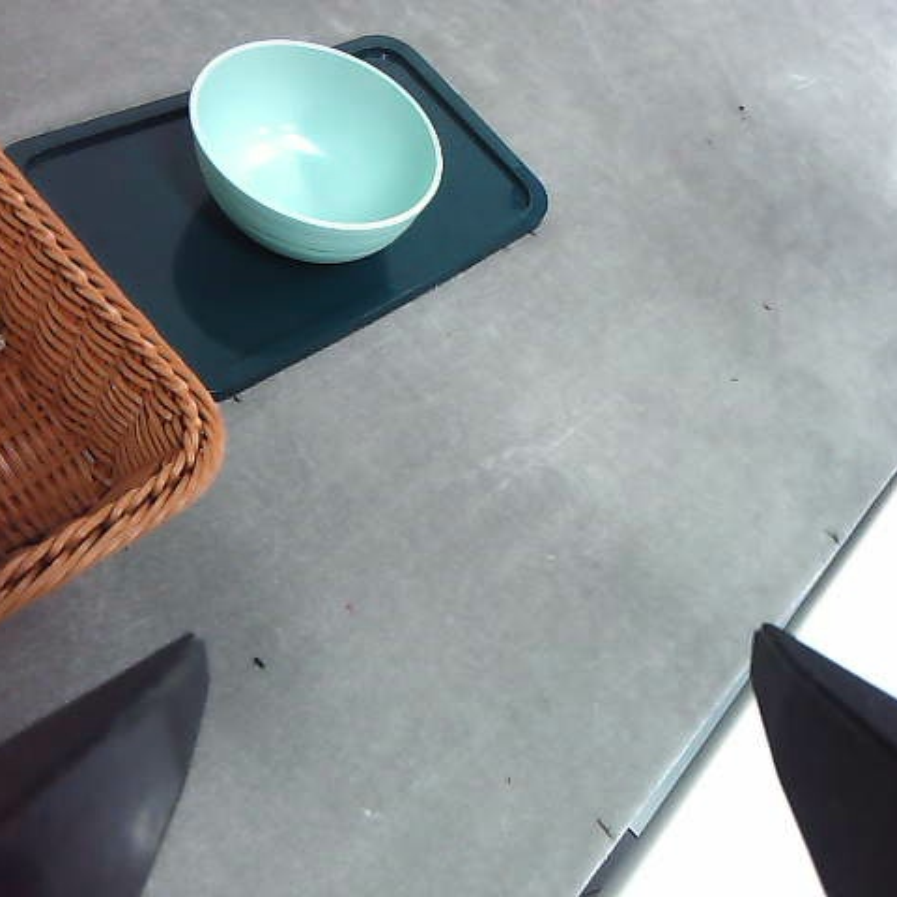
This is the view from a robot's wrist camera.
How much does the wrist need to advance for the fingertips to be even with the bowl at pixel x=322, y=159? Use centimeters.

39.0

Gripper needs to face the bowl at pixel x=322, y=159. What's the shift across and up/down? Use centimeters. Positive means left and down.

[9.0, -5.7]

For alignment with the wicker basket at pixel x=88, y=434, is a left correction of the hand required? Answer yes or no.

yes

Looking down the gripper's axis, how far ahead of the tips is the wicker basket at pixel x=88, y=434? Use centimeters.

21.9

